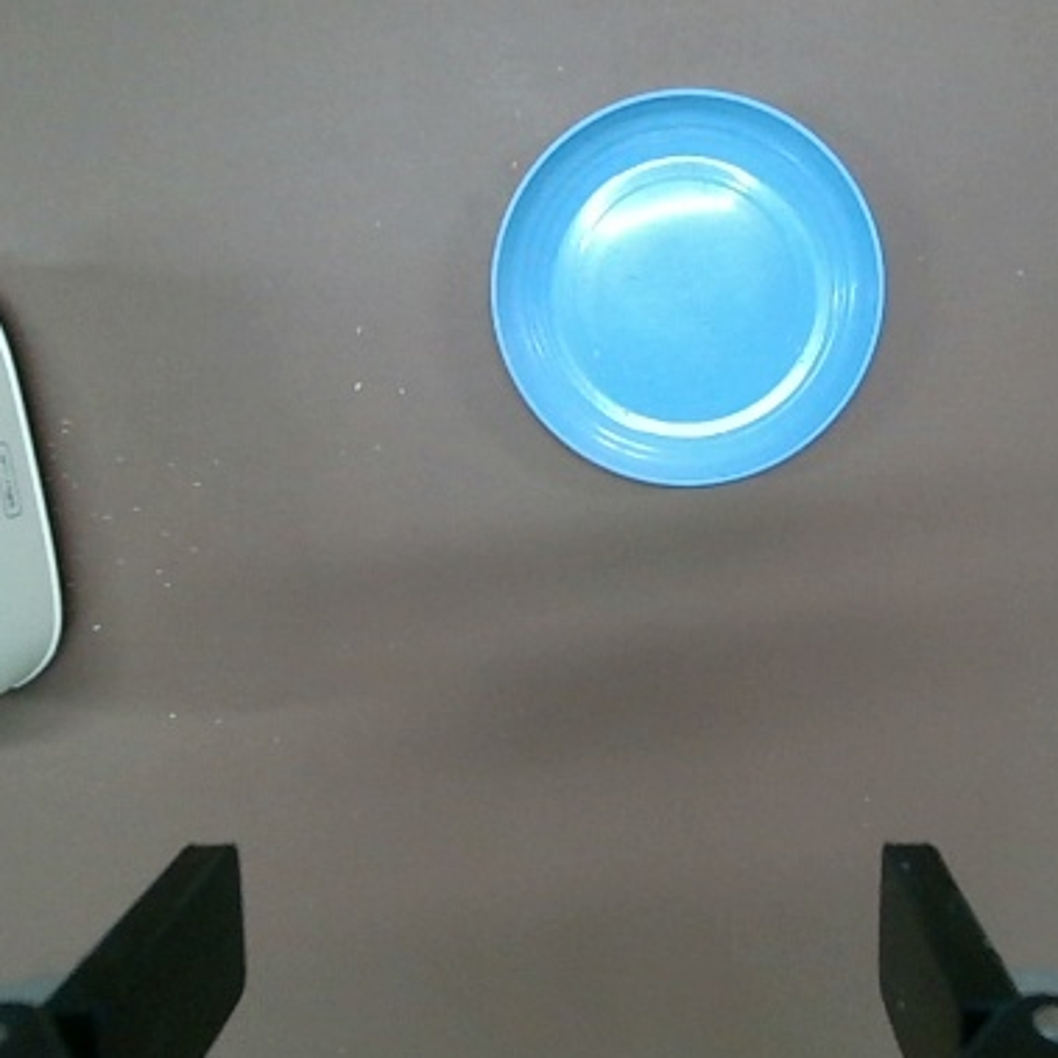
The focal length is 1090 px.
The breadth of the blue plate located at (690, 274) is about 19.9cm.
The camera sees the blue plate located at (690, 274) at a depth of 56.3cm.
